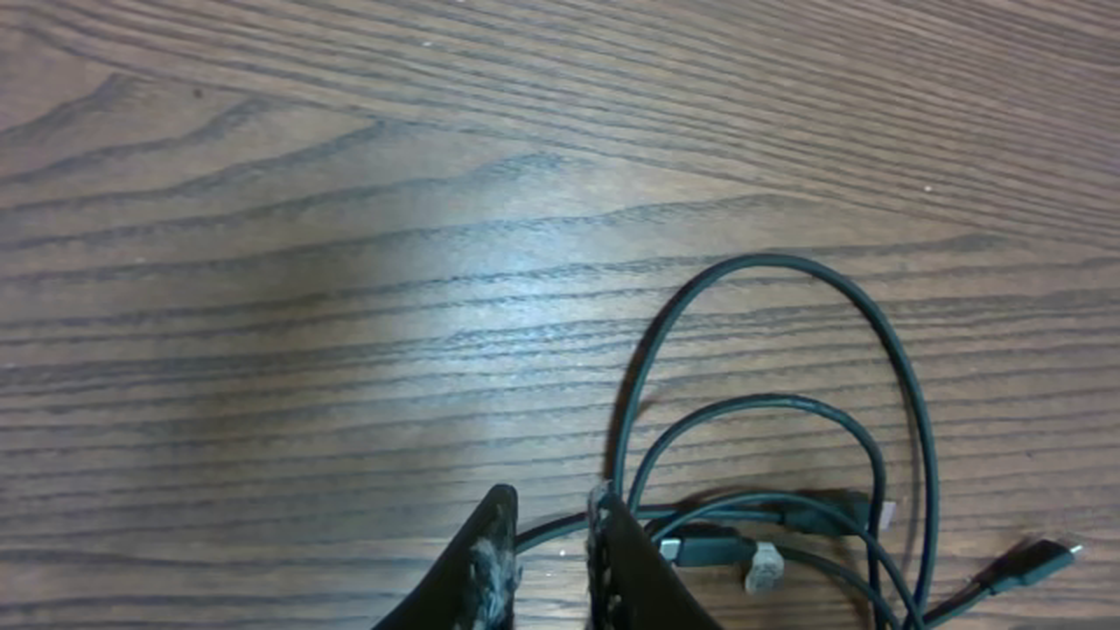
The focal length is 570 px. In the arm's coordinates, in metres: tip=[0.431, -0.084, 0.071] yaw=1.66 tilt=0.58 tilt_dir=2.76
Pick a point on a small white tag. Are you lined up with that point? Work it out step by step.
Small white tag: pixel (767, 566)
Going straight down, the gripper lands at: (483, 441)
Gap right in the image ≈ 0.094 m
Gap up in the image ≈ -0.045 m
Image right, in the arm's axes = (cos(yaw), sin(yaw)) = (cos(1.66), sin(1.66)) = (-0.089, 0.996)
Image up, in the arm's axes = (-sin(yaw), cos(yaw)) = (-0.996, -0.089)
Move = gap right × image right + gap up × image up = 0.094 × (-0.089, 0.996) + (-0.045) × (-0.996, -0.089) = (0.036, 0.098) m
Goal = tip + move = (0.431, -0.084) + (0.036, 0.098) = (0.467, 0.014) m
Length of the move = √(0.036² + 0.098²) = 0.104 m
Lined up (within 0.02 m)? 0.104 ≥ 0.02, so no
